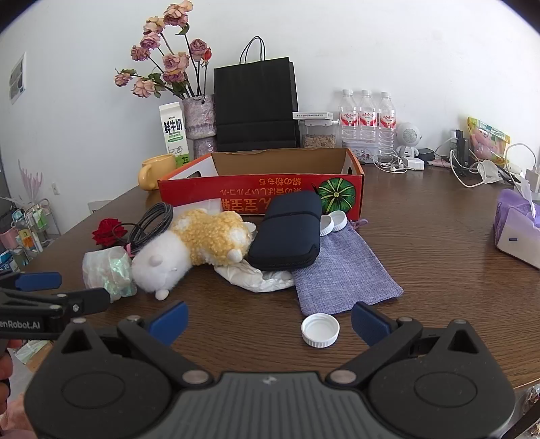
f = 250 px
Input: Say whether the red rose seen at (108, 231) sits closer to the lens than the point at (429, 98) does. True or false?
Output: True.
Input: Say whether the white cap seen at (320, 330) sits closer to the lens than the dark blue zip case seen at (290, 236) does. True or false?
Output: True.
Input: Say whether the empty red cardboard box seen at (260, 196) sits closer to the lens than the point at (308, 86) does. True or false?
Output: True.
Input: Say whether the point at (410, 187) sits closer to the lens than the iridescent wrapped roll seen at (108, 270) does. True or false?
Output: False.
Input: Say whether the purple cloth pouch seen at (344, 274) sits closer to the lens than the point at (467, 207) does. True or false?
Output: True.
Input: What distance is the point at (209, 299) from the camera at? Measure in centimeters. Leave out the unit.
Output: 24.1
